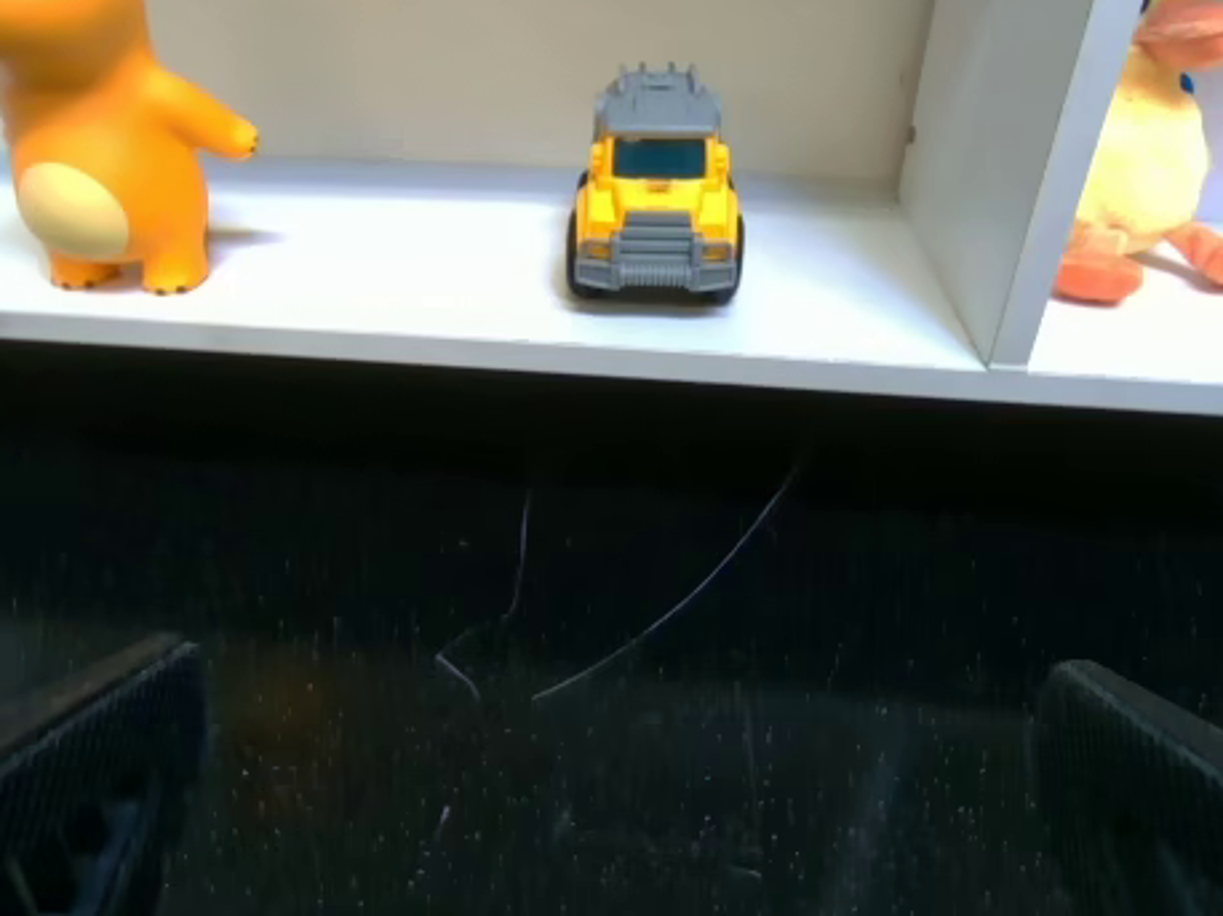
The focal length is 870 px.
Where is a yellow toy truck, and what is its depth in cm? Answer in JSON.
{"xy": [655, 222], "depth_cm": 29.0}
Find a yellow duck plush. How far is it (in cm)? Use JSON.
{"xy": [1141, 196], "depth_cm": 32.5}
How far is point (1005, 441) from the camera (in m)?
0.407
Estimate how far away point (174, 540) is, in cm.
35.2
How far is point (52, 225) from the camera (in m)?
0.308
